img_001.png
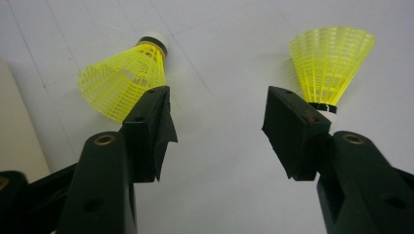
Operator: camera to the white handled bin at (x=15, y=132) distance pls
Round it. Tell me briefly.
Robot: About 16 cm.
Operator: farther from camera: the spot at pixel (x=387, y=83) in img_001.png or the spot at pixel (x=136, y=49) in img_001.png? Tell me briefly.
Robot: The spot at pixel (x=387, y=83) in img_001.png, it's more distant.
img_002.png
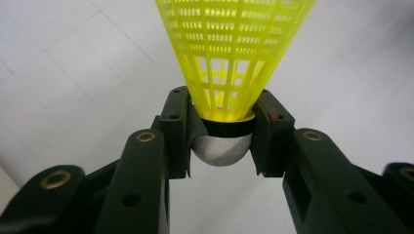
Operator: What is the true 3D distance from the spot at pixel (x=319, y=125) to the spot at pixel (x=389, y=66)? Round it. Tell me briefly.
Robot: Estimated: 10 cm.
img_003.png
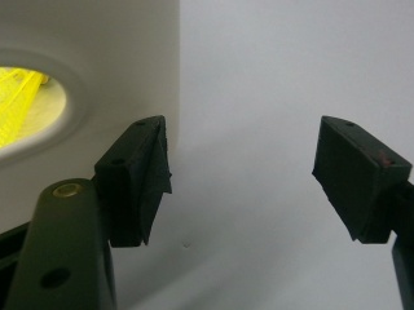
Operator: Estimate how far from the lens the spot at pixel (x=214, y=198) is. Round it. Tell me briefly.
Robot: Roughly 16 cm from the viewpoint.
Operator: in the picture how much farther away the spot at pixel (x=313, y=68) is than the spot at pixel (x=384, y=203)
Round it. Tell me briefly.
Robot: It's 14 cm deeper.
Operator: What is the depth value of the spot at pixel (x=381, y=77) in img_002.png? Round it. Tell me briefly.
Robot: Maybe 21 cm.
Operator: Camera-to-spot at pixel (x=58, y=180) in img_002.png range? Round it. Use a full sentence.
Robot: The camera is 5 cm from the spot at pixel (x=58, y=180) in img_002.png.
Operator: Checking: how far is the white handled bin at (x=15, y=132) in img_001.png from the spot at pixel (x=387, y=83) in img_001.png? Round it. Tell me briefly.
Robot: Roughly 34 cm.
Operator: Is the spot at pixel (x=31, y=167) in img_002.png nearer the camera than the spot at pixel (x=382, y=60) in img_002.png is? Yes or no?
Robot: yes
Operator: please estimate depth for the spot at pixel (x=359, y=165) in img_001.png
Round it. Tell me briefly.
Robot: Looks like 6 cm.
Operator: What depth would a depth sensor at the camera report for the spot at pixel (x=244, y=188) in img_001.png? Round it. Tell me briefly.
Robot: Somewhere near 17 cm.
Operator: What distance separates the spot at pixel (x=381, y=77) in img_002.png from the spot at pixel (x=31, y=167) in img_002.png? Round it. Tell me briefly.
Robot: approx 32 cm
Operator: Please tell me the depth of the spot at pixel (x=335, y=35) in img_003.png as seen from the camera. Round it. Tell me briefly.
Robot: About 23 cm from the camera.
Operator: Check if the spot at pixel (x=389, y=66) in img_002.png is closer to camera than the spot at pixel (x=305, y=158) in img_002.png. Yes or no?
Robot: no
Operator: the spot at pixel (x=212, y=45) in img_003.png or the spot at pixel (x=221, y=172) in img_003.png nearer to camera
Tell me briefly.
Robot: Should be the spot at pixel (x=221, y=172) in img_003.png.
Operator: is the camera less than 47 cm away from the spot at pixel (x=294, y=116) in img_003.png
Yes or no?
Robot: yes
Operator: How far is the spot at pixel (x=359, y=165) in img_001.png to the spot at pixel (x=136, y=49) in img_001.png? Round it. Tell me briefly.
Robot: Approximately 16 cm.
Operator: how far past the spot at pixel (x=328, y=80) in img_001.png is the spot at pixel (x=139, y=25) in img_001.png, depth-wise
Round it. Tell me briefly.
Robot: That's about 4 cm.
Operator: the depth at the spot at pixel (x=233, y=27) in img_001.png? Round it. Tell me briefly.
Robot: I'd estimate 22 cm.
